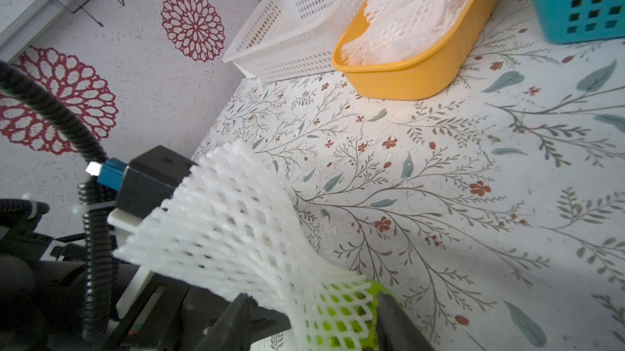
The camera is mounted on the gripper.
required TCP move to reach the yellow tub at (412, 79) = 10.5cm to the right, 6.5cm up and 20.8cm forward
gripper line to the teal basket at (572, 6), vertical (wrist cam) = 12.1cm up
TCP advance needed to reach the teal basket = 16.5cm
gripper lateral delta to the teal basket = 20.9cm to the right
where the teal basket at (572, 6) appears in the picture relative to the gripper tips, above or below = above
